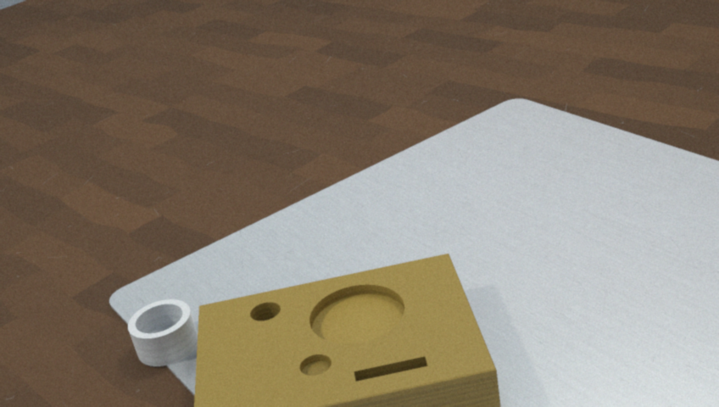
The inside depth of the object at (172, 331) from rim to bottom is 13 millimeters.
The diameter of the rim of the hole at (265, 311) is 14 millimeters.
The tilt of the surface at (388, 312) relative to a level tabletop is 0°.
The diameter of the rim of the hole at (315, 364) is 13 millimeters.
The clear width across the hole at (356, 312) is 43 millimeters.
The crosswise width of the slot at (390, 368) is 6 millimeters.
